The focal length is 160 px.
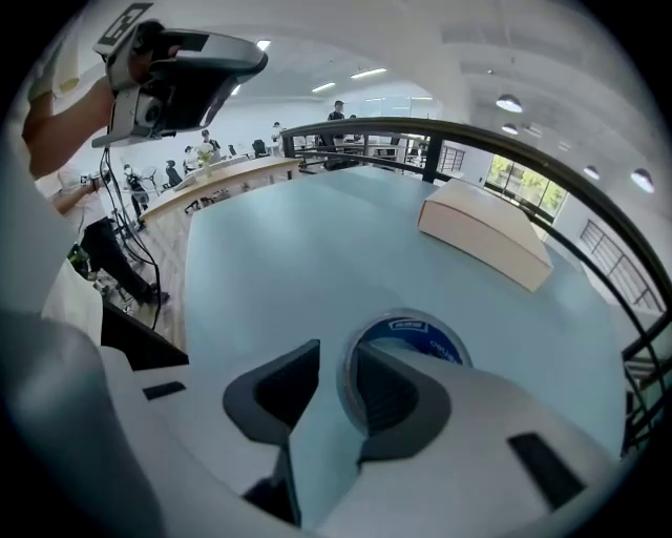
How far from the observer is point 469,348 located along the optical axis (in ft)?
0.435

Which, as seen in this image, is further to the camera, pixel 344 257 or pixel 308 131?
pixel 308 131

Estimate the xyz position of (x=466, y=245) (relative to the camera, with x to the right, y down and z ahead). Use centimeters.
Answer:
(22.8, -3.9, 23.7)

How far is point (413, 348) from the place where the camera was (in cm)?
12.7

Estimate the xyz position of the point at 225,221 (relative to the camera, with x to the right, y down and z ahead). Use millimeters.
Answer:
(-291, -118, 351)

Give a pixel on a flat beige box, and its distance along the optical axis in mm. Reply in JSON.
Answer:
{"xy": [482, 236], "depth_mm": 209}

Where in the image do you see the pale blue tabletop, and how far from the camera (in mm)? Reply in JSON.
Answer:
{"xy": [294, 252], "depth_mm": 252}

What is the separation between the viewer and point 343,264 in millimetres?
232

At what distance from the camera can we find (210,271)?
224mm

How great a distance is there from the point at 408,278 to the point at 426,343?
0.335 feet

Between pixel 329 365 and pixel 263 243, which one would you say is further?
pixel 263 243

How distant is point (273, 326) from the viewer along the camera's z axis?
0.163 m

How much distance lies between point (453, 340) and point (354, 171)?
2.381ft

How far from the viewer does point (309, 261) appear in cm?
23.7

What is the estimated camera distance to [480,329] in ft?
0.477

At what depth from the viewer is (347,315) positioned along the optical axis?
173mm

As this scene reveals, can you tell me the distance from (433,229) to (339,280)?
0.206 m

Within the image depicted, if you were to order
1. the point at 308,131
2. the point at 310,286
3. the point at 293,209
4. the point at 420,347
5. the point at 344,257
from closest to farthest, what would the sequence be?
the point at 420,347 < the point at 310,286 < the point at 344,257 < the point at 293,209 < the point at 308,131

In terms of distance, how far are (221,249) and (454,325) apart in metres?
0.389
